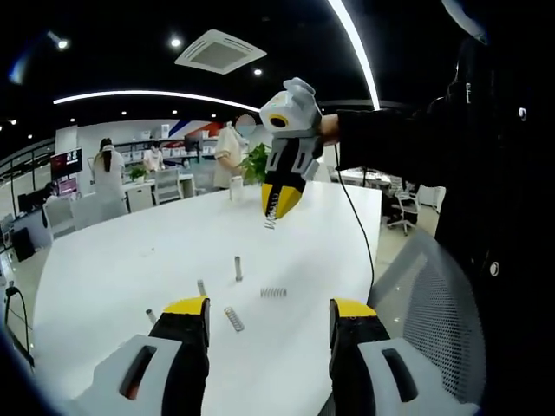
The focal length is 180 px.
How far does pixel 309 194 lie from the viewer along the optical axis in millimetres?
1330

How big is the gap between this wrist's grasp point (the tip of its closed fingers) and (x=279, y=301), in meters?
0.235

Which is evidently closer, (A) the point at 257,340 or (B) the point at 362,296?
(A) the point at 257,340

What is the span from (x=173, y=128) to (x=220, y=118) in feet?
6.056

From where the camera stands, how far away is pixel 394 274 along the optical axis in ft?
0.968

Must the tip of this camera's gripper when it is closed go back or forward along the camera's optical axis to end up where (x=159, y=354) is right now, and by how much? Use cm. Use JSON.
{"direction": "back", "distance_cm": 7.5}

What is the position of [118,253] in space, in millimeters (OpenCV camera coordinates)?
(-509, 124, 439)

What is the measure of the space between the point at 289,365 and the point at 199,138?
14.495ft

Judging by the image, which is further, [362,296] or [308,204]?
[308,204]

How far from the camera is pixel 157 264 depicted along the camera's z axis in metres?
0.417

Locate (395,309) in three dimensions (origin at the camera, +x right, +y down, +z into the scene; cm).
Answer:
(21.1, 16.1, 23.3)

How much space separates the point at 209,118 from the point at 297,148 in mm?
6560

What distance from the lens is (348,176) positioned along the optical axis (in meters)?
3.303

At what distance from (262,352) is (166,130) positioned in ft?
19.433

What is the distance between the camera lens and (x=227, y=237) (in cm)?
60.9

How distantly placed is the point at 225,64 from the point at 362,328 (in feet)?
9.551

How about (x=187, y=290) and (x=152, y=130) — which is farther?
(x=152, y=130)

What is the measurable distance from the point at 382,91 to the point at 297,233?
4.356 metres

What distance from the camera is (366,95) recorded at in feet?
11.289

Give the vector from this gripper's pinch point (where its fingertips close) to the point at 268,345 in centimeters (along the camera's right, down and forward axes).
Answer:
(-0.9, 13.6, 11.1)

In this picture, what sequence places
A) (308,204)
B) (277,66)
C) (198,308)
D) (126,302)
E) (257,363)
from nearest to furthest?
(198,308) < (257,363) < (126,302) < (308,204) < (277,66)

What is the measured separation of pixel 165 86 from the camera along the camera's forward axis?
2.716 meters

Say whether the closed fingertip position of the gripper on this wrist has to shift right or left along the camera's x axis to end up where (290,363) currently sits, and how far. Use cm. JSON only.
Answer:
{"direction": "right", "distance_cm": 2.2}

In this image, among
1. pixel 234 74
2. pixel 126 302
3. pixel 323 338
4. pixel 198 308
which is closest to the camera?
pixel 198 308

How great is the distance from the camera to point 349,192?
4.663 feet

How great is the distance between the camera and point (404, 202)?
97.86 inches

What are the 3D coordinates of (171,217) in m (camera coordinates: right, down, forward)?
(-0.494, 0.009, 0.802)
